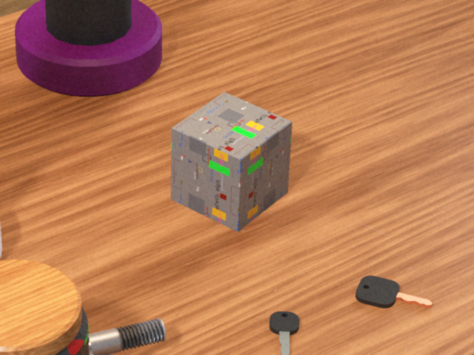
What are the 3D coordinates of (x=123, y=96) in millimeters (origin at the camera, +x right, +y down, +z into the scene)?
(-91, -65, 1292)

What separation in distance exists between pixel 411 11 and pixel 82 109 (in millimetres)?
324

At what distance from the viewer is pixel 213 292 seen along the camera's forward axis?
3.600ft

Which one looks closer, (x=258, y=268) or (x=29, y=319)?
(x=29, y=319)

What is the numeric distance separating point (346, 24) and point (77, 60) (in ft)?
0.846

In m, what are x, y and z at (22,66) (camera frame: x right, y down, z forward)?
(-0.173, -0.089, 1.303)

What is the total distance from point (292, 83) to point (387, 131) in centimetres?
9.8

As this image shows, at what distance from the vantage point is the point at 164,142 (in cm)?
124.1

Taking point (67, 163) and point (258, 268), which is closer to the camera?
point (258, 268)

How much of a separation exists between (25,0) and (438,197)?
2.166 feet

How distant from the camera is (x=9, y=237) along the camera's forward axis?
1139mm

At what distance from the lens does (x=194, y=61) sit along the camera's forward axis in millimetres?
1338

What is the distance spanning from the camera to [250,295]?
3.596 feet

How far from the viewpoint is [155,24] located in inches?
51.86

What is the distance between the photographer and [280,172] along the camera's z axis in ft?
3.838

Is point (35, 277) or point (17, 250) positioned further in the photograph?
point (17, 250)

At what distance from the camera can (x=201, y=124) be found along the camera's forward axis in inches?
45.16
